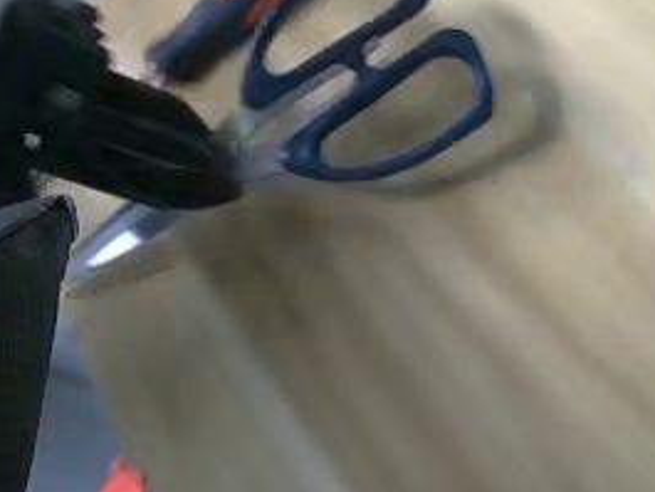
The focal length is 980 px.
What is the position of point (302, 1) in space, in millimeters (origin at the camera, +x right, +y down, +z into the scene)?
(-10, -105, 410)

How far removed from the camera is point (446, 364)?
12.61 inches

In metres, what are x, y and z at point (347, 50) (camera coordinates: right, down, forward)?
(0.008, -0.077, 0.377)

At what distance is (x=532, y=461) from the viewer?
0.300 m

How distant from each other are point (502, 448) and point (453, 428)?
16mm

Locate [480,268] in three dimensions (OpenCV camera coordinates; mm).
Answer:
(52, 7, 331)

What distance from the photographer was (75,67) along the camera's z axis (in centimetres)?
28.5

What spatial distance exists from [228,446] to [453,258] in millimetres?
98

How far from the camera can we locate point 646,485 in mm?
290

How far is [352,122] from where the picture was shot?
1.222 ft

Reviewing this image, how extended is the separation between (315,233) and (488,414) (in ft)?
0.295

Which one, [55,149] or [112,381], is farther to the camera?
[112,381]

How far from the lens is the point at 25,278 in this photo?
9.2cm

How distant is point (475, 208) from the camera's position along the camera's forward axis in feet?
1.120

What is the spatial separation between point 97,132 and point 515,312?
0.479 feet

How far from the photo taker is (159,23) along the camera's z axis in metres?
0.425

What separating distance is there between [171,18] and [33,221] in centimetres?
34.5

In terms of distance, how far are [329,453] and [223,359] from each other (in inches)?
2.02

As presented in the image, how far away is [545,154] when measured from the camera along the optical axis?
1.127 feet
